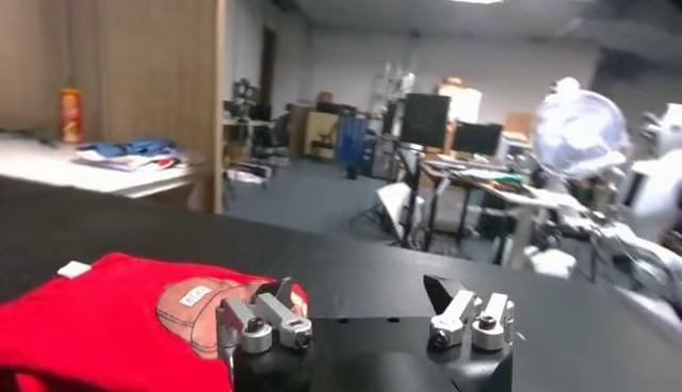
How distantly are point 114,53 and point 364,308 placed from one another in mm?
1644

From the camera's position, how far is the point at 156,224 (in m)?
0.59

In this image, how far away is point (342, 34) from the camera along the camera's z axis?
6385 millimetres

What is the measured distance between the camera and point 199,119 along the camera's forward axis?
1.57 m

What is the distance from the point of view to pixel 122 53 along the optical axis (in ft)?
4.89

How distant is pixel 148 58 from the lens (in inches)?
58.83

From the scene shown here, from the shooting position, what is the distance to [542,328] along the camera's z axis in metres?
0.48

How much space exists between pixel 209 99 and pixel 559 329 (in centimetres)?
152.4

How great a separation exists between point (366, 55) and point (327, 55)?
0.71m

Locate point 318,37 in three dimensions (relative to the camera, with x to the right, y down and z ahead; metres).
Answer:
(-0.462, -3.026, 6.438)

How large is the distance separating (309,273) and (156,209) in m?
0.35

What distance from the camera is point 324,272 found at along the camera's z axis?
0.53m

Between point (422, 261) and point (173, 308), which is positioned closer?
point (173, 308)

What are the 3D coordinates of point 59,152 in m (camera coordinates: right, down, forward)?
(-0.807, -0.140, 0.986)

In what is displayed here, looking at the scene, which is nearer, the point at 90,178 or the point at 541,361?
the point at 541,361

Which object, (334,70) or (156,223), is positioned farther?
(334,70)

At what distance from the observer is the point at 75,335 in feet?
0.91
